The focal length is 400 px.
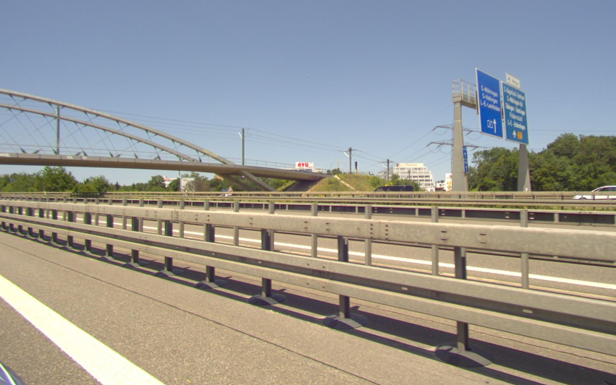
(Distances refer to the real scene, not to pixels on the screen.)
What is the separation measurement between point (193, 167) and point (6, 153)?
25908mm

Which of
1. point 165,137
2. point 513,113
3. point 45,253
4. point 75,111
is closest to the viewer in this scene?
point 45,253

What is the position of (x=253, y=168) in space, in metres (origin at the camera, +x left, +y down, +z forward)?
(9.72, -4.21, 71.82)

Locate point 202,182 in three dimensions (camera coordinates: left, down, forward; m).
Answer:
(13.03, -1.22, 50.61)

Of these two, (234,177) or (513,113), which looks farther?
(234,177)

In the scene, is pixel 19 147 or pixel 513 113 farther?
pixel 19 147

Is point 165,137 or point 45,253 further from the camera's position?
point 165,137

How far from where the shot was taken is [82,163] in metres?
56.6

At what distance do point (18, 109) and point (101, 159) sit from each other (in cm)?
1543

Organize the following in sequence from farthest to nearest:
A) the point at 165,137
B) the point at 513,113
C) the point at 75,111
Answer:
1. the point at 165,137
2. the point at 75,111
3. the point at 513,113

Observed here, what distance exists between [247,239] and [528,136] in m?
31.8

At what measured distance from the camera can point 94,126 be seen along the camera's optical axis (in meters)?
66.3

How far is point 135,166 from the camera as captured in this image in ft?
200

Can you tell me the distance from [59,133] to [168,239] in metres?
56.8

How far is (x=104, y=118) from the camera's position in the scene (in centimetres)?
5838

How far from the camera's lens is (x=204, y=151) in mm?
66892

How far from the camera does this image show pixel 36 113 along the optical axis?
6184 cm

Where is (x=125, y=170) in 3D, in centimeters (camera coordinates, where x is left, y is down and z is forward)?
(3048, -367, 6871)

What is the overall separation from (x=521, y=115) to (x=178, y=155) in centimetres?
5821

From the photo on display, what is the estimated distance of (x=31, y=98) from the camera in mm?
53300

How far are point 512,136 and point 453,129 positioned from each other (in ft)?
27.4

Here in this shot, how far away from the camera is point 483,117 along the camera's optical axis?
94.5 feet

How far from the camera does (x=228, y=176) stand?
79.2 m
